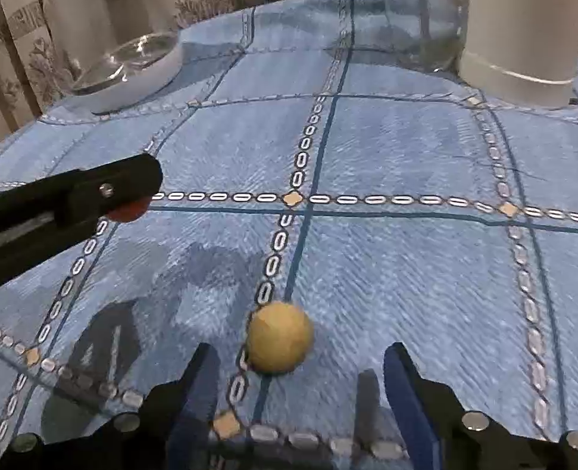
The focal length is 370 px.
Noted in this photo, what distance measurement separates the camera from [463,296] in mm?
150

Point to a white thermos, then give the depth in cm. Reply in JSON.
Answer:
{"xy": [522, 0], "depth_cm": 20.3}

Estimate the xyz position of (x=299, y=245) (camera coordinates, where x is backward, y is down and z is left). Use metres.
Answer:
(-0.187, 0.005, -0.005)

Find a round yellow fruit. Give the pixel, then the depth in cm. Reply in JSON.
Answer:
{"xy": [280, 338], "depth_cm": 13.3}

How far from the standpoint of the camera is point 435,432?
7.0 cm

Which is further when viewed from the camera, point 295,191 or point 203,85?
point 203,85

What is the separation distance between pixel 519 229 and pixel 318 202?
113 millimetres

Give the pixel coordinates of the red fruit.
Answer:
(130, 212)

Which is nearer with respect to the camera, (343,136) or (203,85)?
(343,136)

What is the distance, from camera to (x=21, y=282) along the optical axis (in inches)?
8.06

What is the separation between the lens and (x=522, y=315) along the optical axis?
137mm

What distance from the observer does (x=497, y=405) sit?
11.4cm

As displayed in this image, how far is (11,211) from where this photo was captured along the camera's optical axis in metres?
0.062

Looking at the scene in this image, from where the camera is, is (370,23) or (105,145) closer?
(105,145)

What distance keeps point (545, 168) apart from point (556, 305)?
105mm

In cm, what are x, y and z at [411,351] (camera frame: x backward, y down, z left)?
(-13.8, 4.7, -5.0)

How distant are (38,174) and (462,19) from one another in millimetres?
426

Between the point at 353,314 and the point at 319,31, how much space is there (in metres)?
0.369

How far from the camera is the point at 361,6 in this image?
0.379m

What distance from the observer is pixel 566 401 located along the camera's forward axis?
106 millimetres
